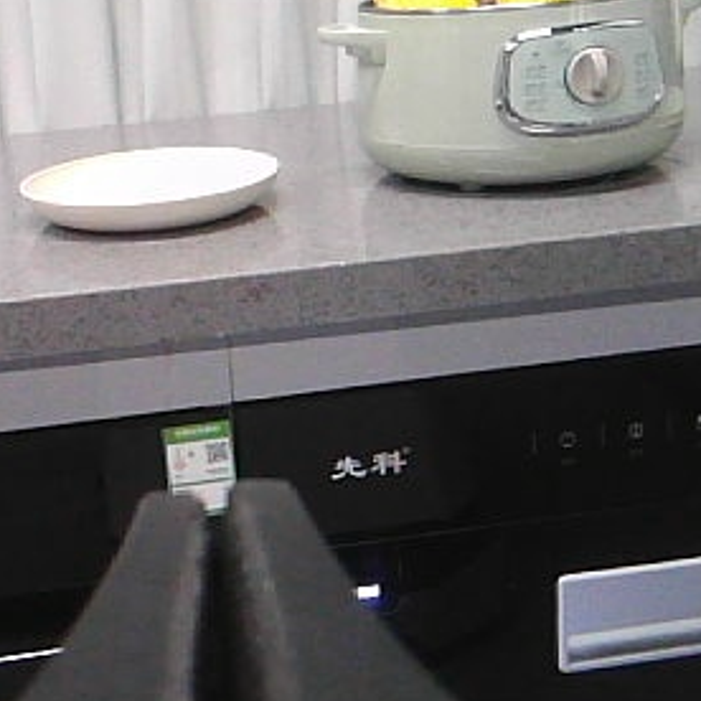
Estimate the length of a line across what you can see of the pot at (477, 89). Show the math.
True size ≈ 23.1 cm
Endpoints: (356, 102), (682, 69)
Size in pixels = √((682 − 356)² + (102 − 69)²) = 328 px
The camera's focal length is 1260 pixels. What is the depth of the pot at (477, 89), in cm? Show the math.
Distance from the camera = focal length × true size / size in pixels = 1260 × 23.1 / 328 = 88.7 cm
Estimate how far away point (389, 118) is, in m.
0.93
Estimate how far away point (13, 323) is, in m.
0.76
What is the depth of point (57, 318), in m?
0.76
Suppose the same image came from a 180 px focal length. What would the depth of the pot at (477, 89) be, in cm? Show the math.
Distance from the camera = focal length × true size / size in pixels = 180 × 23.1 / 328 = 12.7 cm
